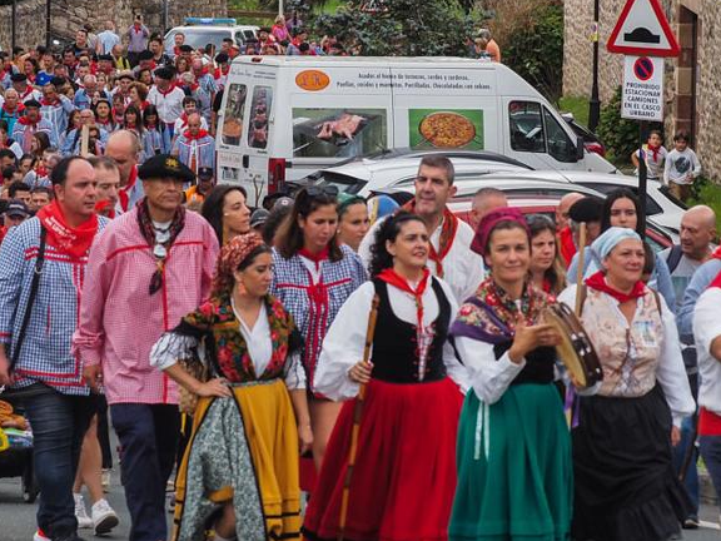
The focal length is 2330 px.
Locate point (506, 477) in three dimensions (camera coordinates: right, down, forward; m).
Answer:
(0.51, 0.72, 8.14)

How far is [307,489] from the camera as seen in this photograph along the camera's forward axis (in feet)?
33.7

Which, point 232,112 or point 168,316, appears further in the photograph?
point 232,112

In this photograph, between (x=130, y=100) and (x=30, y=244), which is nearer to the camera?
(x=30, y=244)

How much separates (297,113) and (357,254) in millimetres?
12778

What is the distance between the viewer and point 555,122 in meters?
23.8

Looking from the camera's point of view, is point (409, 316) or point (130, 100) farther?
point (130, 100)

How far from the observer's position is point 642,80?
1769 cm

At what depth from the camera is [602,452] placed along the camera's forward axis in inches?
366

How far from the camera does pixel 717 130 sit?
32.0m

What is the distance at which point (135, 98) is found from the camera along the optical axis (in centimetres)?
2958

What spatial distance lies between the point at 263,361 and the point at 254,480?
479mm

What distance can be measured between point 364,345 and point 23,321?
221 cm

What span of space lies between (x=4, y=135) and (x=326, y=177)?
252 inches

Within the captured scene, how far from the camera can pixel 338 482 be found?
921cm

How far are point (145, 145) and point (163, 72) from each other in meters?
3.69

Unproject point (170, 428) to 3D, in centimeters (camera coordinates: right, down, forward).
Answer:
(-82, 69, 1012)

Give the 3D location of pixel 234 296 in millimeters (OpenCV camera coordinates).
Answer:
(-496, 101, 9176)

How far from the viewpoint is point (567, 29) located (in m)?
45.1

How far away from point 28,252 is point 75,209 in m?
0.30

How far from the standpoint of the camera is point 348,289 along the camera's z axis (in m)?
9.95

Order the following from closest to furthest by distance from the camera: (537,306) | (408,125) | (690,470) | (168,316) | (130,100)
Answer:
(537,306)
(168,316)
(690,470)
(408,125)
(130,100)

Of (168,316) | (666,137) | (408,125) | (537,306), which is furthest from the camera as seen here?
(666,137)
